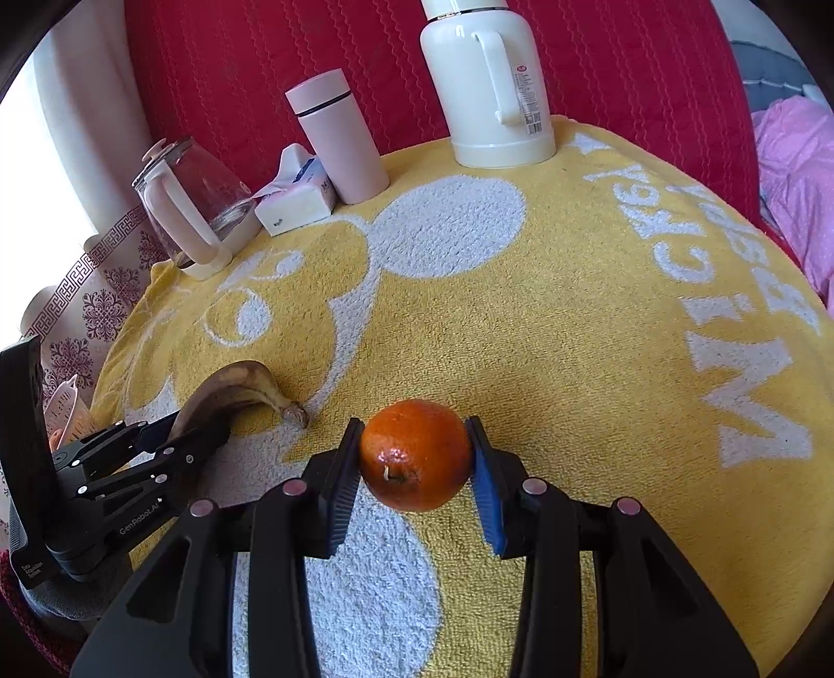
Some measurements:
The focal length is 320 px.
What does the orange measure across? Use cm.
roughly 3.7 centimeters

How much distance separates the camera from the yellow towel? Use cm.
14.8 centimeters from the camera.

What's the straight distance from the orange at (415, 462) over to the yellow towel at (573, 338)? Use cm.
Around 10.5 centimeters, point to point.

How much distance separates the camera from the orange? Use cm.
Estimated at 9.2 centimeters.

